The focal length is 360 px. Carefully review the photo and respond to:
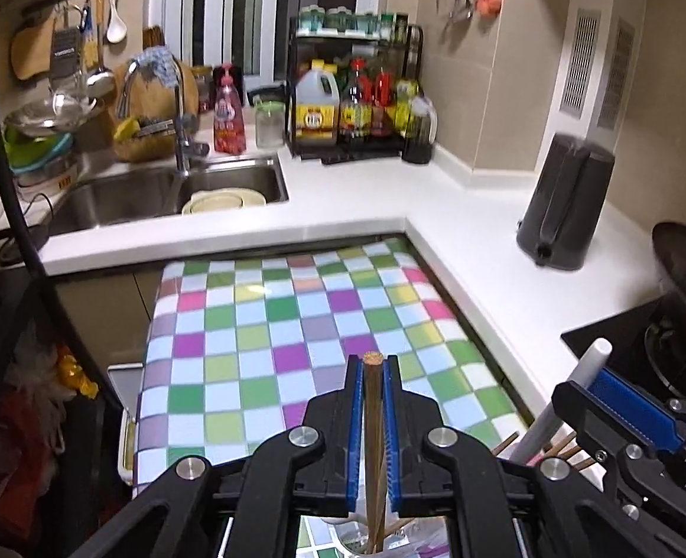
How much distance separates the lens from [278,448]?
76 mm

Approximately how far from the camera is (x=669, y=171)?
573 millimetres

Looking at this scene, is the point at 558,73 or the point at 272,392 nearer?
the point at 272,392

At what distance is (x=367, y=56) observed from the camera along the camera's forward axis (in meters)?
0.974

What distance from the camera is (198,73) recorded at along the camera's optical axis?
36.86 inches

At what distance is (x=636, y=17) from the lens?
1.590 ft

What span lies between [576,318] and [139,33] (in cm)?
133.4

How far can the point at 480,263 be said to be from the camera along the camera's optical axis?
61.9cm

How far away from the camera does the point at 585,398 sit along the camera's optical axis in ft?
0.373

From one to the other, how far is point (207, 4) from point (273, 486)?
1323 mm

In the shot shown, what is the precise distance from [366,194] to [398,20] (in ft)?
1.974

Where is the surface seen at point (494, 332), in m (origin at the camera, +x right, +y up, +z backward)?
(0.217, -0.078, -0.486)

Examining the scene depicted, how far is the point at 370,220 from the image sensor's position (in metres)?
0.730

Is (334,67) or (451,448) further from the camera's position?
(334,67)

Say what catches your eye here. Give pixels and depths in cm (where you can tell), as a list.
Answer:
- black kettle [566,203]: 52.4 cm
- brown wooden chopstick [372,451]
- bottle rack [356,109]: 97.0 cm
- hob [621,340]: 45.5 cm
- checked cloth [285,339]: 52.1 cm
- white L-shaped counter [468,239]: 68.5 cm

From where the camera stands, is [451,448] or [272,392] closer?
[451,448]

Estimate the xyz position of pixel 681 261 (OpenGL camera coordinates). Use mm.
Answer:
(606, 30, -441)

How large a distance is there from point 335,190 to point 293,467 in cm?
80.4
